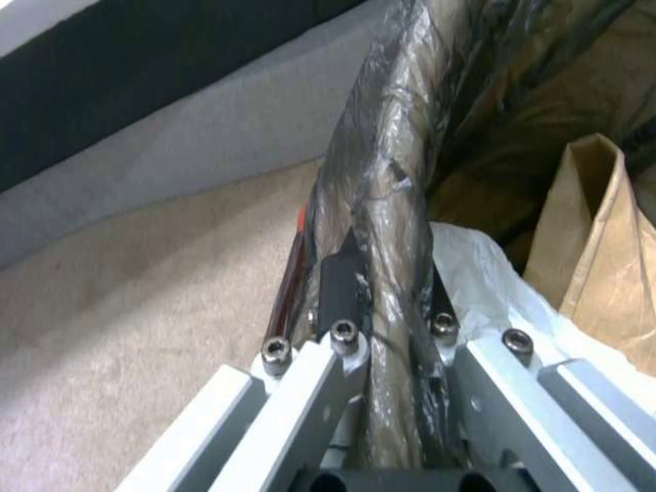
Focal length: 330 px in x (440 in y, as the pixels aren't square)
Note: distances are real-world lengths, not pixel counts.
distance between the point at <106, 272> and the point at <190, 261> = 18.5 centimeters
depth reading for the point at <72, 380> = 56.4 centimeters
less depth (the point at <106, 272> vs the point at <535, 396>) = the point at <535, 396>
